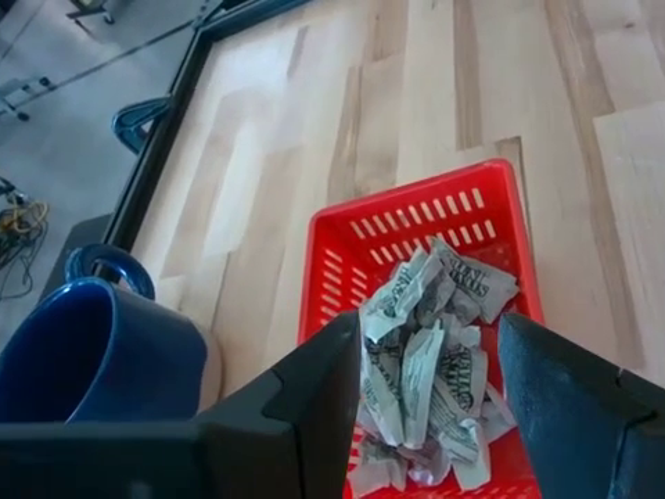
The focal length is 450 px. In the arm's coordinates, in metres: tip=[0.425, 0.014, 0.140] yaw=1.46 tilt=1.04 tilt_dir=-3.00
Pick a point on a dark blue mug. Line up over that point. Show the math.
Dark blue mug: pixel (107, 359)
Where the gripper would land: (522, 450)
Gap right in the image: about -0.186 m
Gap up in the image: about 0.041 m
Image right, in the arm's axes = (cos(yaw), sin(yaw)) = (cos(1.46), sin(1.46)) = (0.111, 0.994)
Image up, in the arm's axes = (-sin(yaw), cos(yaw)) = (-0.994, 0.111)
Move = gap right * image right + gap up * image up = -0.186 * (0.111, 0.994) + 0.041 * (-0.994, 0.111) = (-0.061, -0.180) m
Target = tip + move = (0.425, 0.014) + (-0.061, -0.180) = (0.364, -0.166) m
Length of the move = sqrt((-0.061)^2 + (-0.180)^2) = 0.190 m
Already lined up (within 0.02 m)? 0.190 >= 0.02, so no
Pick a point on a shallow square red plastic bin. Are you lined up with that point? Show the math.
Shallow square red plastic bin: pixel (459, 207)
Where the gripper would land: (522, 450)
Gap right in the image: about -0.006 m
Gap up in the image: about 0.112 m
Image right, in the arm's axes = (cos(yaw), sin(yaw)) = (cos(1.46), sin(1.46)) = (0.111, 0.994)
Image up, in the arm's axes = (-sin(yaw), cos(yaw)) = (-0.994, 0.111)
Move = gap right * image right + gap up * image up = -0.006 * (0.111, 0.994) + 0.112 * (-0.994, 0.111) = (-0.112, 0.006) m
Target = tip + move = (0.425, 0.014) + (-0.112, 0.006) = (0.313, 0.020) m
Length of the move = sqrt((-0.112)^2 + 0.006^2) = 0.112 m
Lined up (within 0.02 m)? 0.112 >= 0.02, so no
